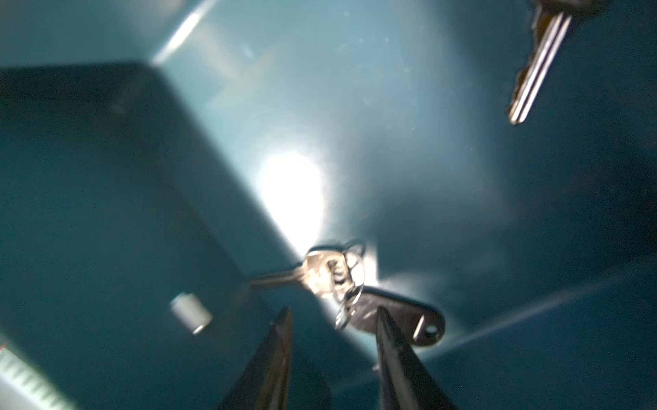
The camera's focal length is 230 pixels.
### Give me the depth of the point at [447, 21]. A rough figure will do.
8 centimeters

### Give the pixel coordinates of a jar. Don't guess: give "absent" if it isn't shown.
absent

